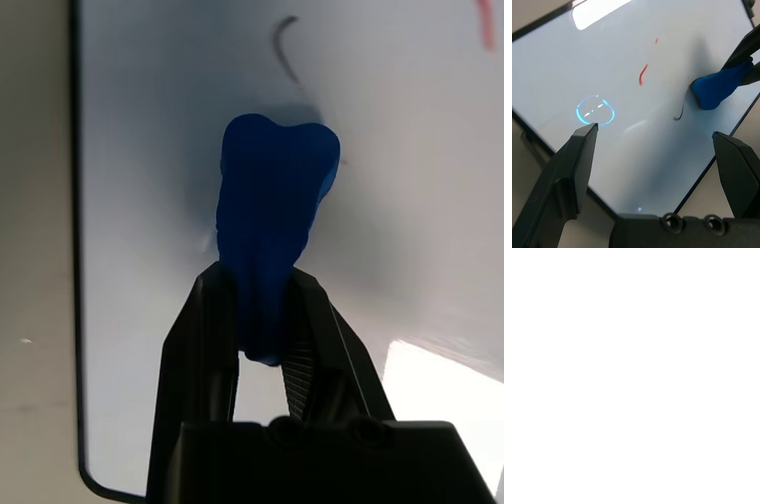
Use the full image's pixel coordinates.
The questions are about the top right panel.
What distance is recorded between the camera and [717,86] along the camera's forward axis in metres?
0.232

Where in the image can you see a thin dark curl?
(681, 113)

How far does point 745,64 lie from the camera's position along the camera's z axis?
0.223 metres

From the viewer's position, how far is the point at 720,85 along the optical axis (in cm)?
23.1

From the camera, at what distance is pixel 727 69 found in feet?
0.744
